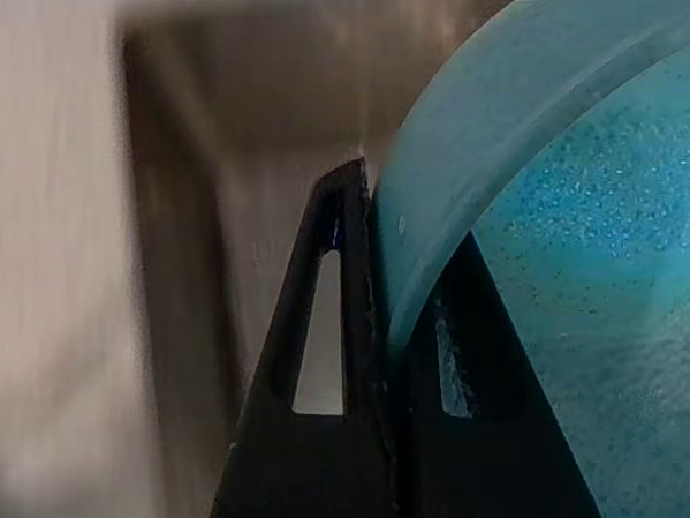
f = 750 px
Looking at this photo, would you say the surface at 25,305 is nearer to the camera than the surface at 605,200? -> nope
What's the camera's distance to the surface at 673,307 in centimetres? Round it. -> 15
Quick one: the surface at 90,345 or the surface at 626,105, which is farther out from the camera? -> surface at 90,345
